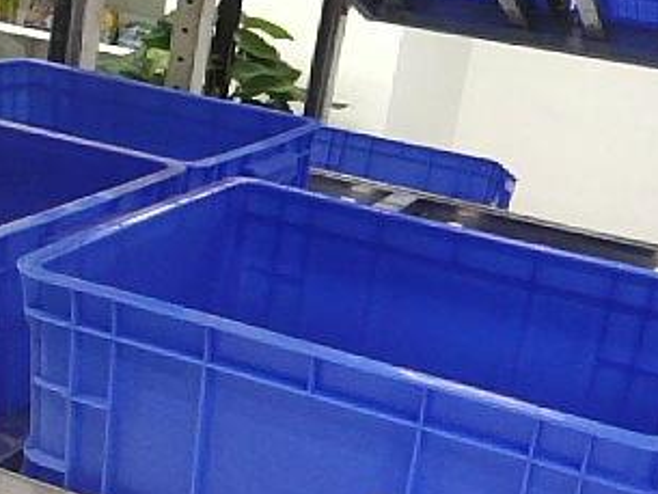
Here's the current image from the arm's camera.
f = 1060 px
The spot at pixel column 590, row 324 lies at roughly 85 centimeters from the camera.
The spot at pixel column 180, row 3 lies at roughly 188 centimeters from the camera.
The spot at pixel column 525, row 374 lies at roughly 88 centimeters from the camera.
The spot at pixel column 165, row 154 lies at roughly 131 centimeters from the camera.
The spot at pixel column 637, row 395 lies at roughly 85 centimeters from the camera.
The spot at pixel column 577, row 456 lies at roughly 56 centimeters from the camera.
